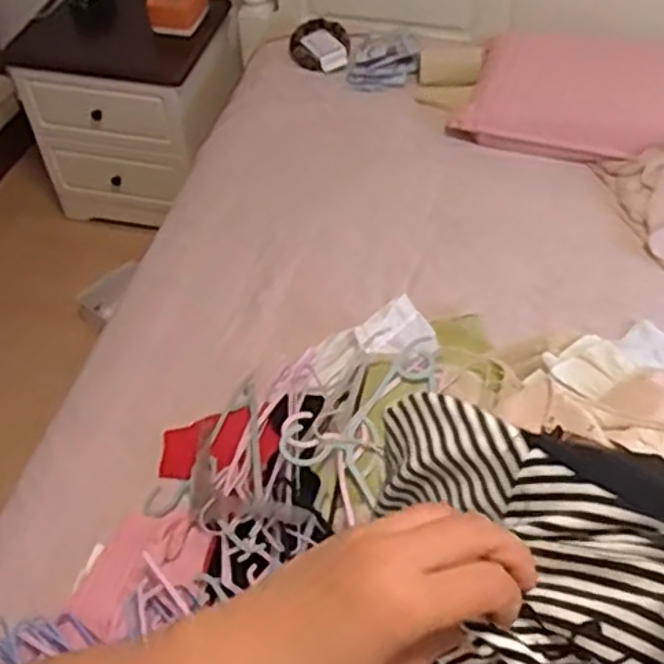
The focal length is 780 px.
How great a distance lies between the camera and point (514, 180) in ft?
5.409

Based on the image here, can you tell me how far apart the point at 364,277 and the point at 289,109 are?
55.6cm

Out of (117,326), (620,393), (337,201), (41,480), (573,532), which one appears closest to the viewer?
(573,532)

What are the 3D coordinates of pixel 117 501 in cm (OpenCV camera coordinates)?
(-31.3, 24.8, 113.8)

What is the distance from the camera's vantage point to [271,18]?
79.49 inches

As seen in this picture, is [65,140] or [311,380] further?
[65,140]

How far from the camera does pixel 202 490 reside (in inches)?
44.52

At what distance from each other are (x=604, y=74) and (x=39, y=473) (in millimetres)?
1389

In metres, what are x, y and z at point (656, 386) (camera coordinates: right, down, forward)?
(0.407, 0.069, 0.964)

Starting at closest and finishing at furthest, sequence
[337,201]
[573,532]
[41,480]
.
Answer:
[573,532]
[41,480]
[337,201]

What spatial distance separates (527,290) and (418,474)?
102.5 cm

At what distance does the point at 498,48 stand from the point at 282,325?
86.8 centimetres

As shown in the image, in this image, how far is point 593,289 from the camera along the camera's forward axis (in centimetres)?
143.0

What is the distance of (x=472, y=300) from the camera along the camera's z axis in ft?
4.556

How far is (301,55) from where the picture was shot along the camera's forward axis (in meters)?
1.875

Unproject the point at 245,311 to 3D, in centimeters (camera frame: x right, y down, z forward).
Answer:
(-15.5, -3.5, 141.8)

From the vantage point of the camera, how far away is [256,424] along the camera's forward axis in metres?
1.182

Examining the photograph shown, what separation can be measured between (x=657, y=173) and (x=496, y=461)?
53.68 inches

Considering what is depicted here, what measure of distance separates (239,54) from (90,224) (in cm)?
59.5

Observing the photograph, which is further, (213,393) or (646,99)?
(646,99)

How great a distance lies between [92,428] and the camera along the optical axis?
47.96 inches

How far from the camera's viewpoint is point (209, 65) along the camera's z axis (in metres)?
1.938

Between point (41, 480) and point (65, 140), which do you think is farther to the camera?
point (65, 140)
